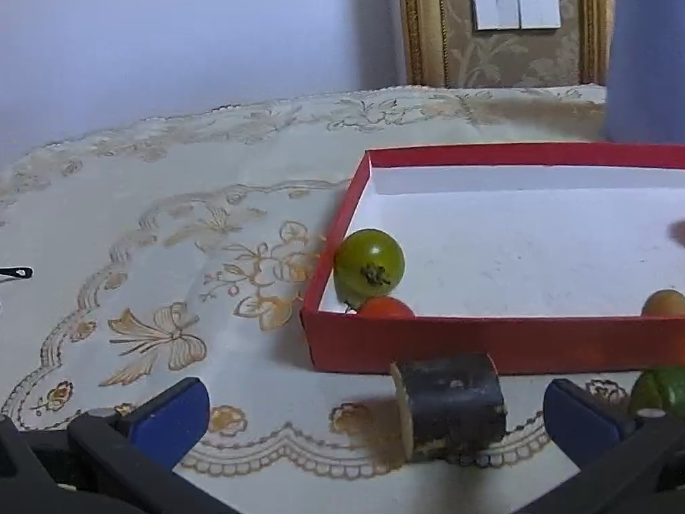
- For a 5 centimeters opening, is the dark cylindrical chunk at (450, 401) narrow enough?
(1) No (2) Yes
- (2)
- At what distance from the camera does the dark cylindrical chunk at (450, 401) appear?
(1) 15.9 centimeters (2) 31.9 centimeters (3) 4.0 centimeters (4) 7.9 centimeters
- (1)
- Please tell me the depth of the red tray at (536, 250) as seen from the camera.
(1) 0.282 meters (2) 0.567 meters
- (1)
